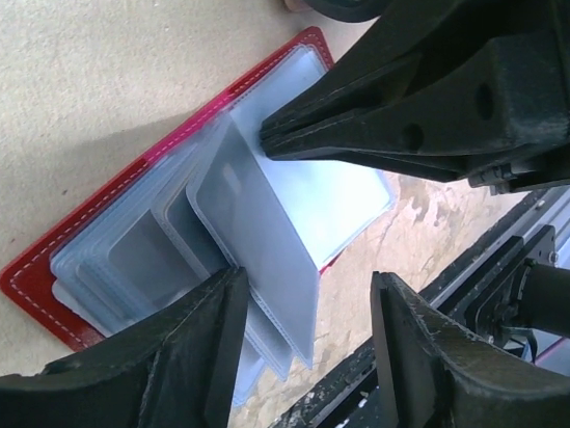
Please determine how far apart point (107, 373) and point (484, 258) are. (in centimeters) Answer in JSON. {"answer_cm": 37.1}
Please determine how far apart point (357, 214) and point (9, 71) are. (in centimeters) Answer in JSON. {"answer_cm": 15.7}
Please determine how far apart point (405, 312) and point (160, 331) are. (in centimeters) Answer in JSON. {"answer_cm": 5.2}
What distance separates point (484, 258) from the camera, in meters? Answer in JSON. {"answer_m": 0.380}
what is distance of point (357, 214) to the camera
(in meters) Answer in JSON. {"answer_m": 0.231}
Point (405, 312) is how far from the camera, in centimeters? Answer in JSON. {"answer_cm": 10.0}
